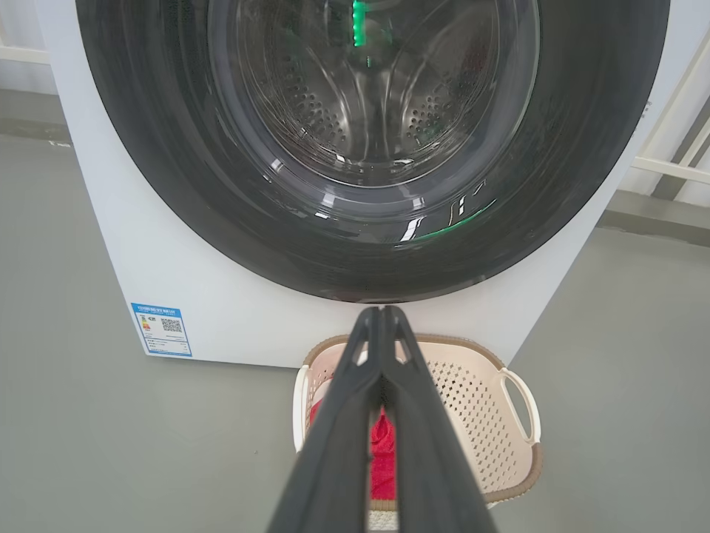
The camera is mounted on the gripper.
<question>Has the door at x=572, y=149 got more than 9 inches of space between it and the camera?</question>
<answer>yes</answer>
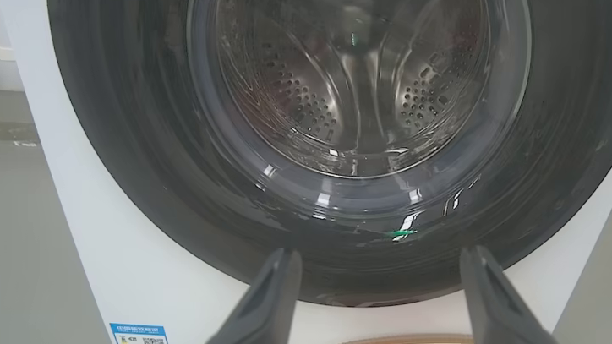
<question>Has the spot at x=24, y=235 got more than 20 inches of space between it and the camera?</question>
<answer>yes</answer>
